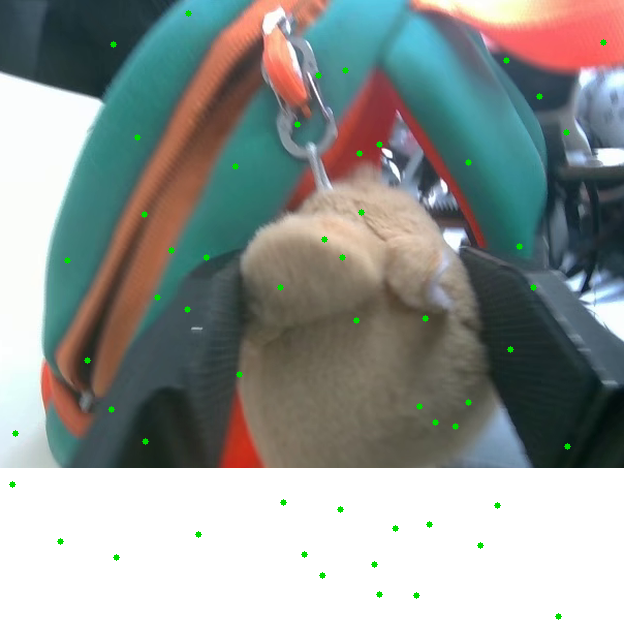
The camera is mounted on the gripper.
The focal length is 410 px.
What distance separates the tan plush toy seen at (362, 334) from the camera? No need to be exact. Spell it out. Eight centimetres.
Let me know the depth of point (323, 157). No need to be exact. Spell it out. Ten centimetres.
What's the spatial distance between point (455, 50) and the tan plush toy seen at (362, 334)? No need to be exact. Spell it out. Eight centimetres.
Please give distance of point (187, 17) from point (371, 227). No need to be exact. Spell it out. Seven centimetres.
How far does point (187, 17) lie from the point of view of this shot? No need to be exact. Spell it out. Ten centimetres.
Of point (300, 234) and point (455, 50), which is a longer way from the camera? Point (455, 50).
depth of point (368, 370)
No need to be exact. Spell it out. Eight centimetres.
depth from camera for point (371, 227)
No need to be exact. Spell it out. Nine centimetres.
